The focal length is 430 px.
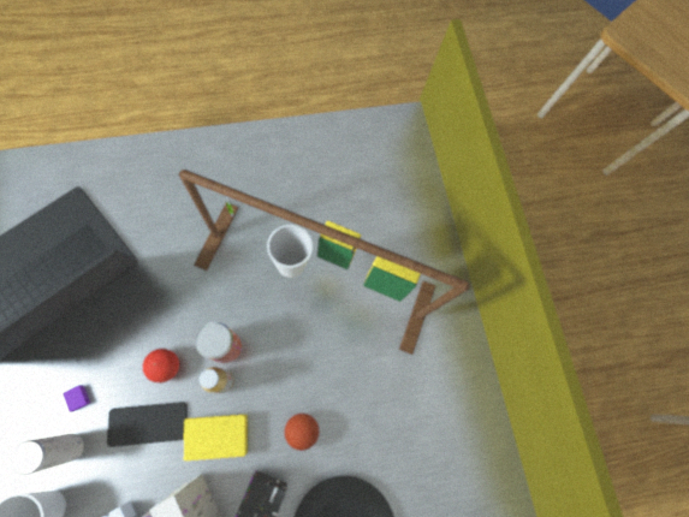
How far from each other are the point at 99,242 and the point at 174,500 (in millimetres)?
550

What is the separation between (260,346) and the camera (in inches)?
34.30

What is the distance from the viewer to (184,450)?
2.504ft

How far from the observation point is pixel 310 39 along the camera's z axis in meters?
2.001

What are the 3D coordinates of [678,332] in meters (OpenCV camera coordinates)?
(1.324, 0.295, 1.736)

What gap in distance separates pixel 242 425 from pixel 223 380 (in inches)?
4.21

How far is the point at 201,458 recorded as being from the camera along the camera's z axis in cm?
76.2

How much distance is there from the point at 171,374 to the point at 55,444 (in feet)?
0.680

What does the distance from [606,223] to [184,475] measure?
185.4 cm

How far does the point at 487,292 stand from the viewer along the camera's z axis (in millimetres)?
891

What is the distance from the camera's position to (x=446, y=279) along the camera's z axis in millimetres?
650

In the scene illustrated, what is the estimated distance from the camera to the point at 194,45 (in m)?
1.930

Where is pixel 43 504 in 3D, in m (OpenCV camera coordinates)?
(-0.495, 0.405, 0.679)

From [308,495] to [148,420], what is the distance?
33.5 centimetres

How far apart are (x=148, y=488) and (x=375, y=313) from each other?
0.549 meters

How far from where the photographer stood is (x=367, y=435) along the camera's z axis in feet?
2.755

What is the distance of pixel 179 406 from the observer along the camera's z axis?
81.3 centimetres

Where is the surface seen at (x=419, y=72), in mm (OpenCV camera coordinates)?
(341, -850, 2001)
